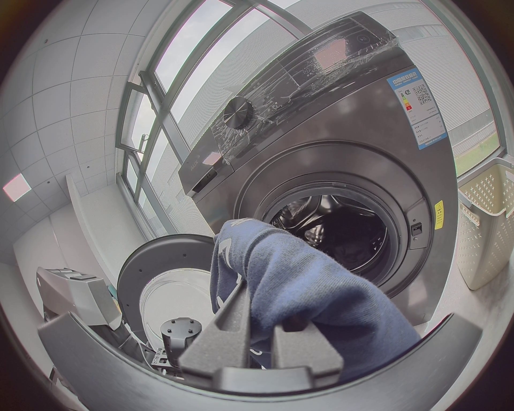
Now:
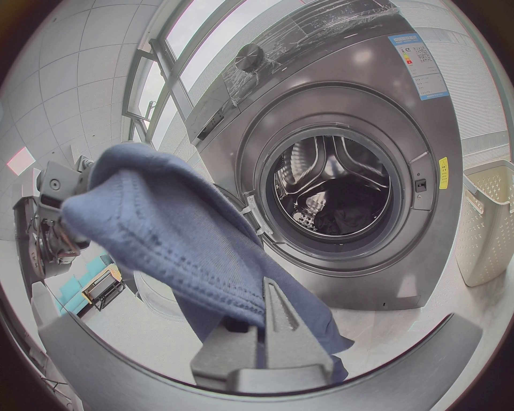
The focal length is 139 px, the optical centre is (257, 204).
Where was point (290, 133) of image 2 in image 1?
[286, 193]
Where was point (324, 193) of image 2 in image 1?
[321, 226]
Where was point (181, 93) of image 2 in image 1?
[172, 126]
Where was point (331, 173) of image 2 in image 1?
[326, 206]
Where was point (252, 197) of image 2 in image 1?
hidden
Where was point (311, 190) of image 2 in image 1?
[308, 223]
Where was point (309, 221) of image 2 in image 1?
hidden
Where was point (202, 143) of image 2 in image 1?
[197, 195]
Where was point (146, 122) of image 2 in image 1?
[140, 154]
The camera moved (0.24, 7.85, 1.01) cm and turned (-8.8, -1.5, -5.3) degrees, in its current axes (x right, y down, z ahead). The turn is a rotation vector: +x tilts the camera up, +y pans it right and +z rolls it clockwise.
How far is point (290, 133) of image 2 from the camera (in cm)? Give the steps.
In image 1: (286, 193)
Lens distortion: too large to triangulate
Depth ≈ 24.3 cm
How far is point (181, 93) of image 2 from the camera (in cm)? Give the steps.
In image 1: (172, 126)
Lens distortion: too large to triangulate
Depth ≈ 114.3 cm
